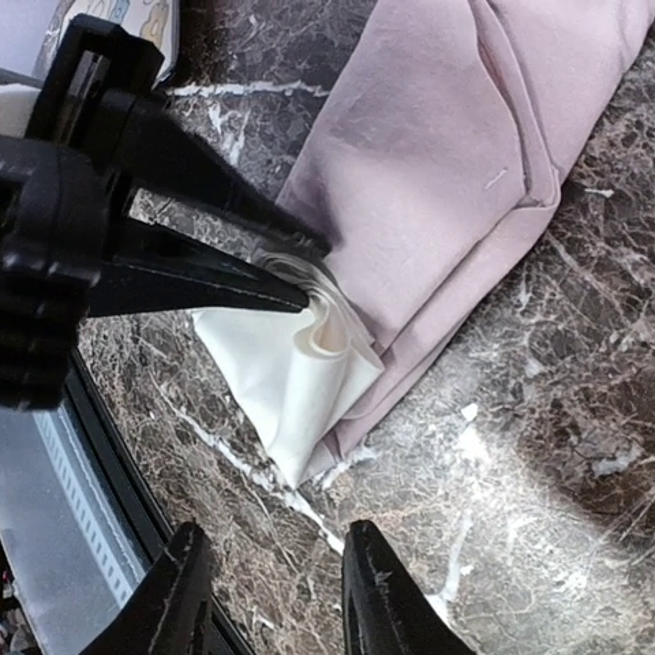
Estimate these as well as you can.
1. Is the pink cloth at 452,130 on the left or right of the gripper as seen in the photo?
right
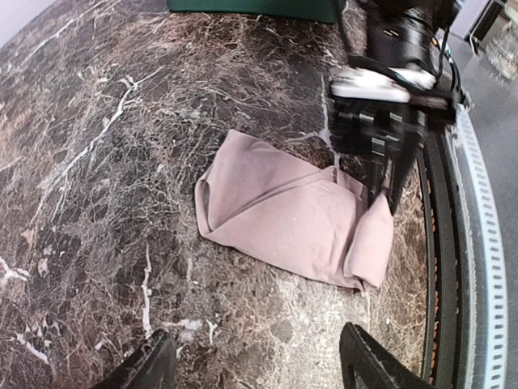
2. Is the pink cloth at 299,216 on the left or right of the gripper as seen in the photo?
right
